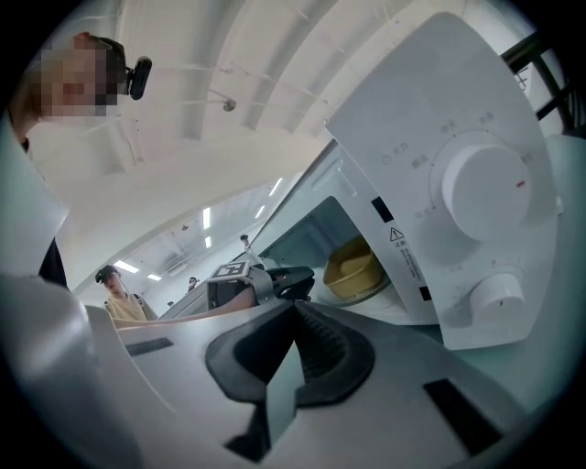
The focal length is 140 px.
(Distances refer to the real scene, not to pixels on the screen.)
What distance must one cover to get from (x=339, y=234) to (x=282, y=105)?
12.953 ft

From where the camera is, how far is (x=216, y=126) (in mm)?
2165

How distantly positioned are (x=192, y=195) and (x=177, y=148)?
43.19 inches

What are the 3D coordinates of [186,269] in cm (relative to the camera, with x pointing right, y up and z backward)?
(-410.0, -139.9, -429.6)

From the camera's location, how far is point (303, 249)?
1.482 feet

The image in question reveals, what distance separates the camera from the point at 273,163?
9.830 ft

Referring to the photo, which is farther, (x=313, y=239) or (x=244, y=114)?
(x=244, y=114)

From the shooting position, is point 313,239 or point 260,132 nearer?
point 313,239

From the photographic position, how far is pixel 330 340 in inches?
2.58

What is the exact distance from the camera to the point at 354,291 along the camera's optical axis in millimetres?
228

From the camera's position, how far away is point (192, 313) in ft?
0.828

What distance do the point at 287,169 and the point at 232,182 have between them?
57.86 inches

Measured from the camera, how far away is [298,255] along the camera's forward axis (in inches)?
17.10

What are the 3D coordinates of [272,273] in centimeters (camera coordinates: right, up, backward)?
(-4.0, -7.1, -23.1)

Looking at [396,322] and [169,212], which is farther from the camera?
[169,212]

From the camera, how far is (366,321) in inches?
2.70

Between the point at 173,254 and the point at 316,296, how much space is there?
520.3 centimetres

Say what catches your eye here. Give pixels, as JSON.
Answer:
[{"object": "container", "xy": [353, 266]}]
